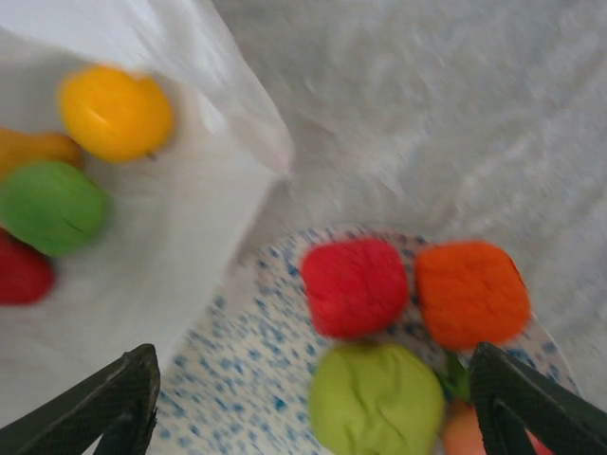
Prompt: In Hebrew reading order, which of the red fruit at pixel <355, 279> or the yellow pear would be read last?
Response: The yellow pear

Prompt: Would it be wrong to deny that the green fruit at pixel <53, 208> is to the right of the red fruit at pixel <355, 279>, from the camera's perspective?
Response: No

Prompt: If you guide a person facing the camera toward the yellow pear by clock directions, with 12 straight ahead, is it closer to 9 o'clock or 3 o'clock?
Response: 3 o'clock

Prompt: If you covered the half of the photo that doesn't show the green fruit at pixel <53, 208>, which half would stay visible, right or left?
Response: Left

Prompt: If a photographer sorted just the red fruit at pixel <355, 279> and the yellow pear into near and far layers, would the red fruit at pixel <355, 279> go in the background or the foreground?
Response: The foreground

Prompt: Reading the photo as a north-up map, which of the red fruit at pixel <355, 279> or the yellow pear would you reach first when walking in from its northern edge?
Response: The yellow pear

